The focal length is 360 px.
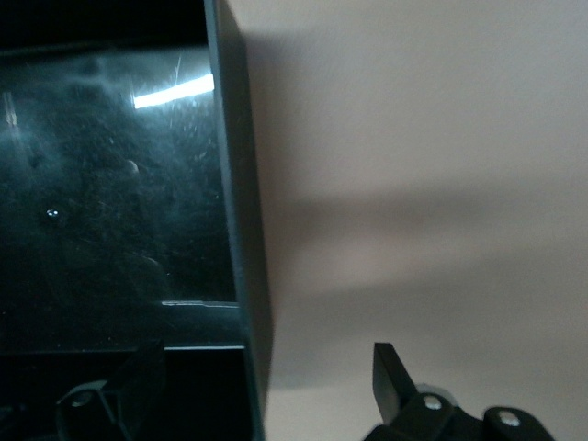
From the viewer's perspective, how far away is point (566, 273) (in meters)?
0.237

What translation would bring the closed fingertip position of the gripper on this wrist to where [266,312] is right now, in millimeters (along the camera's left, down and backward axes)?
(8, -1, -67)

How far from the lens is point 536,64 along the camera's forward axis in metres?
0.213

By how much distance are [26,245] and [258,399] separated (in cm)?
21.3

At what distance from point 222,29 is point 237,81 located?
1.28 inches

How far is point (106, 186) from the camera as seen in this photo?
24.5 centimetres

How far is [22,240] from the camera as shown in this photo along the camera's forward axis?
0.846ft

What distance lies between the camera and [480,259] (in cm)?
24.0

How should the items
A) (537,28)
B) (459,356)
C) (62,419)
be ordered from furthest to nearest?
(459,356), (537,28), (62,419)

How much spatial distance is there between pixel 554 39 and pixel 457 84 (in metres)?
0.059

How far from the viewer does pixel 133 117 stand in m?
0.234

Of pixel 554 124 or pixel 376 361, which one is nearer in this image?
pixel 376 361

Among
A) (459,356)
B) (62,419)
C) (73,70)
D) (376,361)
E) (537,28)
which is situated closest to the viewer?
(62,419)

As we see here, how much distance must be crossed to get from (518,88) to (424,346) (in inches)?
7.18

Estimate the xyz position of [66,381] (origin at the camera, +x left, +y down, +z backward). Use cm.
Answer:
(16.1, 11.2, -24.7)

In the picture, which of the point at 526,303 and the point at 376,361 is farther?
the point at 526,303

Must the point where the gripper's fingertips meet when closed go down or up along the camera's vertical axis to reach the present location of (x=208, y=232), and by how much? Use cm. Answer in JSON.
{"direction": "up", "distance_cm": 5.2}

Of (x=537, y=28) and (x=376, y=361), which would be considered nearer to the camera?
(x=376, y=361)

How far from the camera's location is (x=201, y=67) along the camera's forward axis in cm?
22.5

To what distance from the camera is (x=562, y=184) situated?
22.6 cm

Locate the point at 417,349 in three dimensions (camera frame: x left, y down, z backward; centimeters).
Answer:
(-8.8, 9.3, -25.7)

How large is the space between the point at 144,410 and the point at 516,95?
0.258 metres

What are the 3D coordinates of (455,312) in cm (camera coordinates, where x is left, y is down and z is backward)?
(-11.2, 6.4, -24.9)

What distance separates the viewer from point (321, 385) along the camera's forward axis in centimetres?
26.9

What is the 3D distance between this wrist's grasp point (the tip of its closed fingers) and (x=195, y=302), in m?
0.114

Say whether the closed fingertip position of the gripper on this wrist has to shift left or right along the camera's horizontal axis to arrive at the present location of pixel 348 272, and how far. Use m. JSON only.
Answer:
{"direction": "right", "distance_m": 0.047}

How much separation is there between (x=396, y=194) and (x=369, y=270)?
56 mm
